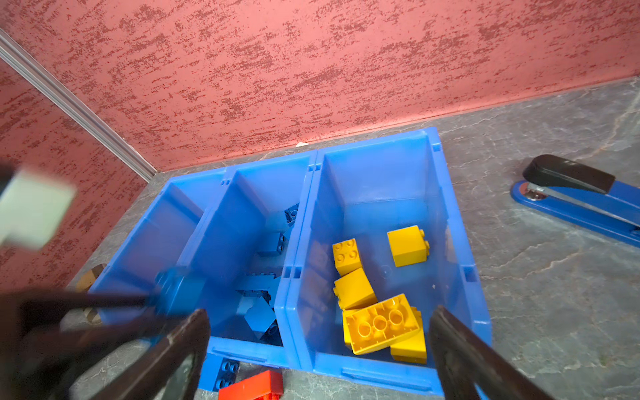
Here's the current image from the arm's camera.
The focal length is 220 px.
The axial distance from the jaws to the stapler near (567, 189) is 6.4 inches.
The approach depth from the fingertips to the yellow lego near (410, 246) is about 6.2 inches.
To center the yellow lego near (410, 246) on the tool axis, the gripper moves 4.4 inches to the right and 3.4 inches down.
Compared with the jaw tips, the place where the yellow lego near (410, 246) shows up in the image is higher.
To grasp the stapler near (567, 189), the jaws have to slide right.
